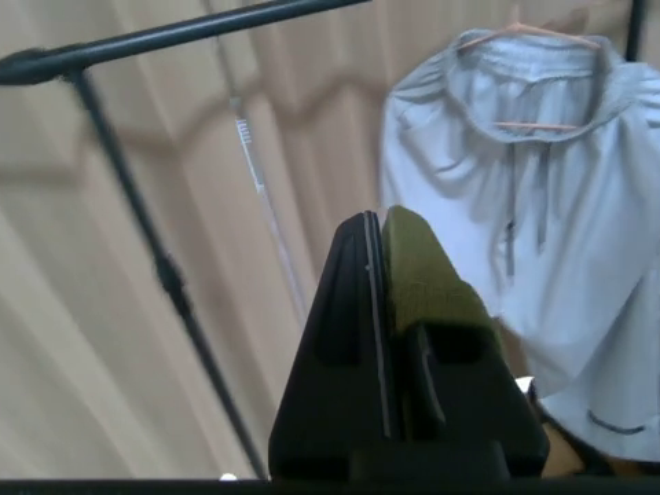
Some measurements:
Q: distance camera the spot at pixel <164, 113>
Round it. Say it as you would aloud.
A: Seventy-three centimetres.
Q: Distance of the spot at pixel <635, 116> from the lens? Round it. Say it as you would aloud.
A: Fifty-two centimetres.
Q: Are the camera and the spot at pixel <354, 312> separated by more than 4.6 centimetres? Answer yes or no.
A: Yes.
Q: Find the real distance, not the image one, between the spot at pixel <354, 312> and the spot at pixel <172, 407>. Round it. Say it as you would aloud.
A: One hundred five centimetres.
